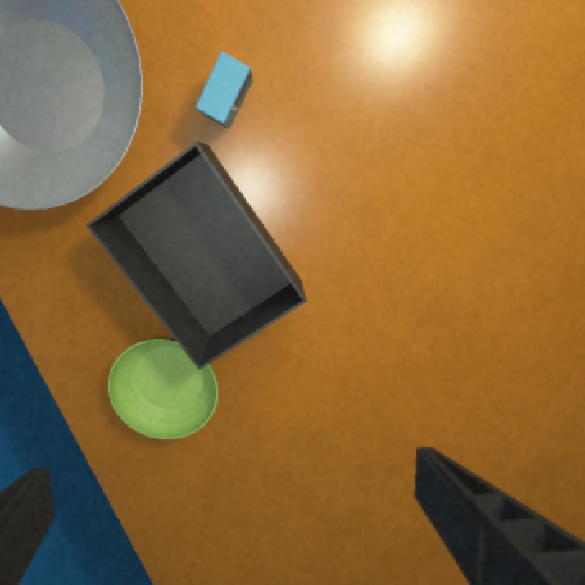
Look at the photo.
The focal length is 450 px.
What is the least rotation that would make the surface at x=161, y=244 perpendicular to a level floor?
90 degrees

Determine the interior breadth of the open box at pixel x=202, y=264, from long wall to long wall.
9 centimeters

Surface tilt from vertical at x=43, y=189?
43 degrees

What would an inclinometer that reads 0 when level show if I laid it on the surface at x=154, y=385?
0 degrees

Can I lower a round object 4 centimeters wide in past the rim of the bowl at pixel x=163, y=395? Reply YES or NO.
YES

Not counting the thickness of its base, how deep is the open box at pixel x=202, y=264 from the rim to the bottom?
6 centimeters

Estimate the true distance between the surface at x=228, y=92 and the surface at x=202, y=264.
14 centimeters

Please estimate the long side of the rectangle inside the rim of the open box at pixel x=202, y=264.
13 centimeters

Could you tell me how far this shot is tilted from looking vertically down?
16 degrees

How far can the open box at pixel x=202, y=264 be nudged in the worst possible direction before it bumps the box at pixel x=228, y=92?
2 centimeters

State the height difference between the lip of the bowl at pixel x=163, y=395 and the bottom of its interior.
2 centimeters

